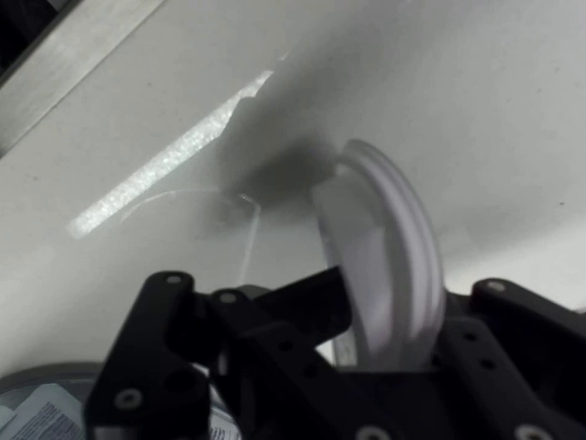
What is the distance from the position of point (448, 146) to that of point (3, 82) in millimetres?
155

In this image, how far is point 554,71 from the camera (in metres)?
0.14

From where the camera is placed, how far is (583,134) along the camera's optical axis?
153 millimetres

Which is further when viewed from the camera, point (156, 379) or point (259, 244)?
point (259, 244)

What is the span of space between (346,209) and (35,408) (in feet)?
0.57

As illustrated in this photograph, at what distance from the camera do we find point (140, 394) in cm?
8.5

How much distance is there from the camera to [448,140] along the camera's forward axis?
0.15m

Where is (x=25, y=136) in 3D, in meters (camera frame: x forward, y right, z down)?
(0.160, -0.099, -0.031)

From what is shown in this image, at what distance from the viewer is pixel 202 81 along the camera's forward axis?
0.15m

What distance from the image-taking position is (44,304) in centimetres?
20.3

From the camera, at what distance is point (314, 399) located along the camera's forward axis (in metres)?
0.08

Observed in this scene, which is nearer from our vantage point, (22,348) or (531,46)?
(531,46)

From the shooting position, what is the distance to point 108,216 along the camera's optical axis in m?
0.18

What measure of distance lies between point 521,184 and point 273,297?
98 millimetres

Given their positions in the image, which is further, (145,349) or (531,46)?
(531,46)

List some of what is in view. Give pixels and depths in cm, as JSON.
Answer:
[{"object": "white round lid", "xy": [384, 245], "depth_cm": 13.3}]

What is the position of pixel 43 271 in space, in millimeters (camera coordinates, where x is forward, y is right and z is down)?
(192, -111, 23)

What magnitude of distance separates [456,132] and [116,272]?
0.15 m
